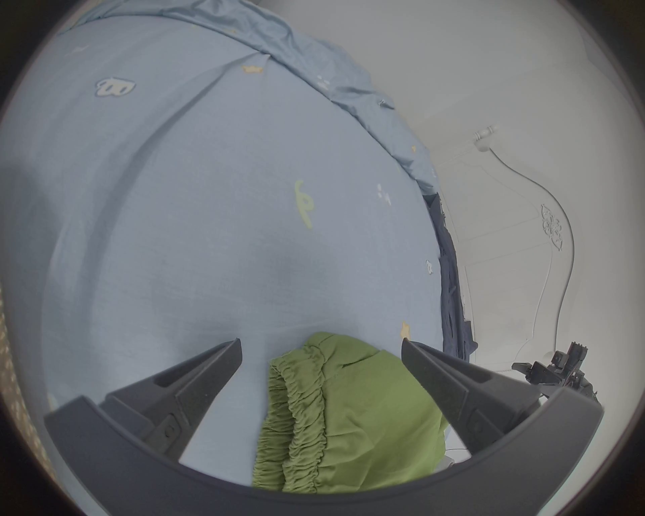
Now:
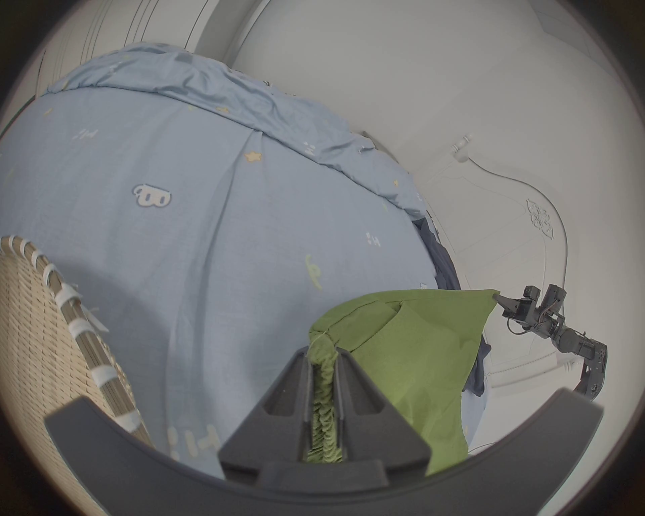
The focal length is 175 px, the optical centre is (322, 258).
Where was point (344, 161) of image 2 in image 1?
[361, 107]
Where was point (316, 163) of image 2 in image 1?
[327, 99]
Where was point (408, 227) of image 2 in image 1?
[419, 199]
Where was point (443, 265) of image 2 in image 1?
[448, 249]
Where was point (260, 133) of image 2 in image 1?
[267, 56]
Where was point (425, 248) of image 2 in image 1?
[433, 226]
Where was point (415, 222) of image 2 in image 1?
[426, 197]
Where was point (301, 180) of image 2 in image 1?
[306, 106]
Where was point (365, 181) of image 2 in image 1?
[381, 136]
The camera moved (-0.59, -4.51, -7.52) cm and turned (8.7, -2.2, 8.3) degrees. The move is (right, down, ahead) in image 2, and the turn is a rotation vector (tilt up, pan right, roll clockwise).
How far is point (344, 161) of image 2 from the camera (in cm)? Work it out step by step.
Match in image 1: (361, 107)
Lens distortion: too large to triangulate
Depth ≈ 46.1 cm
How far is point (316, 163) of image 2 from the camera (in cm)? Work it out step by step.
Match in image 1: (327, 99)
Lens distortion: too large to triangulate
Depth ≈ 41.6 cm
